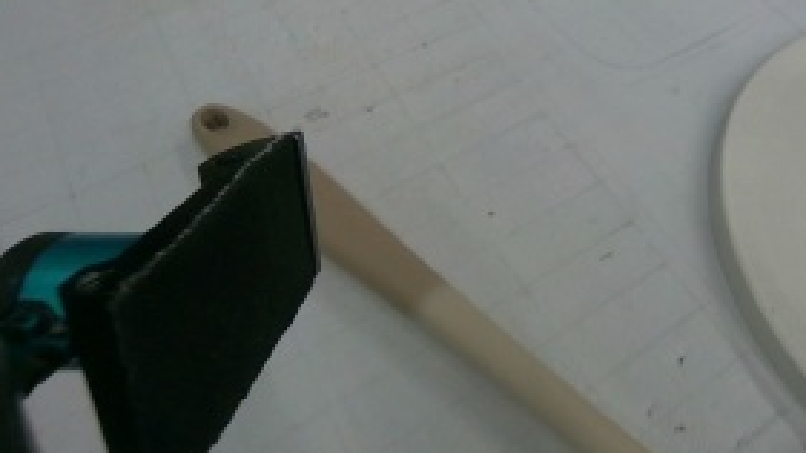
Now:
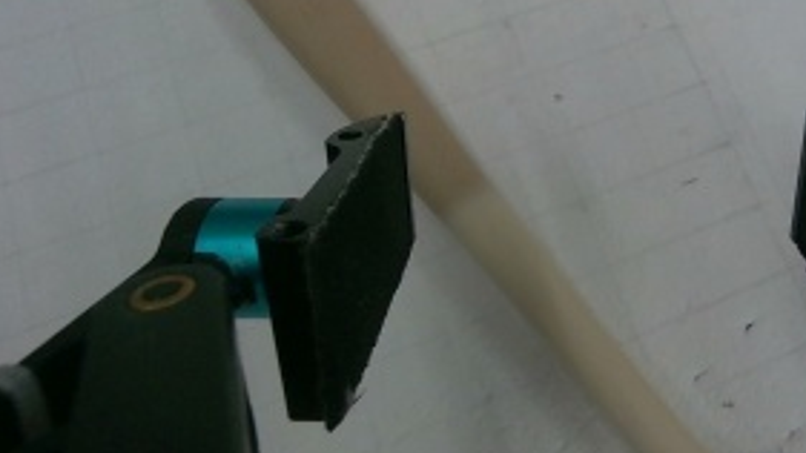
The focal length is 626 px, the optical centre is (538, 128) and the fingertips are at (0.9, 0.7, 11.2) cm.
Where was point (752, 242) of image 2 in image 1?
[667, 292]
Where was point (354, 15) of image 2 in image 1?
[321, 178]
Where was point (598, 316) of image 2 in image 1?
[556, 377]
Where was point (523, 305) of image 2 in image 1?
[492, 376]
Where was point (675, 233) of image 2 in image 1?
[604, 298]
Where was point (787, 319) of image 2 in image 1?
[710, 347]
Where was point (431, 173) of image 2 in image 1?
[394, 280]
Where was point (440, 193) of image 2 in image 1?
[404, 295]
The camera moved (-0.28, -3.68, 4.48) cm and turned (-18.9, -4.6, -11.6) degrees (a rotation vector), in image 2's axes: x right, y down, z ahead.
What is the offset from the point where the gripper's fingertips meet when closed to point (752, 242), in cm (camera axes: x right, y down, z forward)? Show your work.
In image 1: (667, 292)
Lens distortion: small
With the camera's turn undone = (667, 292) rotated by (18.9, 4.6, 11.6) degrees = (700, 111)
Parallax in y = 111 - 242 = -131 px
Pixels from centre = 111 - 128 = -17 px
Depth = (focal length * move down - pixels from centre * move ahead) / parallax = (626 * (-3.68) - (-17) * 4.48) / (-131) = (-2303.68 - (-76.16)) / (-131) = -2227.52 / (-131) = 17.0 cm
Right of the camera = (x - centre x) * depth / focal length = (752 - 538) * 17.0 / 626 = 5.8 cm
Down from the camera = (y - centre y) * depth / focal length = (242 - 128) * 17.0 / 626 = 3.1 cm
Offset = (right, down, depth) - fingertips = (5.8, 3.1, 17.0) - (0.9, 0.7, 11.2) = (4.9, 2.4, 5.8) cm
If I closed now, would that point be between the fingertips? no
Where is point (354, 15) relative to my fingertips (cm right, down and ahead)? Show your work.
In image 1: (321, 178)
Lens distortion: small
With the camera's turn undone = (321, 178) rotated by (18.9, 4.6, 11.6) degrees = (384, -70)
Parallax in y = -70 - 15 = -85 px
Pixels from centre = -70 - 128 = -198 px
Depth = (focal length * move down - pixels from centre * move ahead) / parallax = (626 * (-3.68) - (-198) * 4.48) / (-85) = (-2303.68 - (-887.04)) / (-85) = -1416.64 / (-85) = 16.7 cm
Right of the camera = (x - centre x) * depth / focal length = (354 - 538) * 16.7 / 626 = -4.9 cm
Down from the camera = (y - centre y) * depth / focal length = (15 - 128) * 16.7 / 626 = -3.0 cm
Offset = (right, down, depth) - fingertips = (-4.9, -3.0, 16.7) - (0.9, 0.7, 11.2) = (-5.8, -3.7, 5.5) cm
If I closed now, would that point be between the fingertips? no
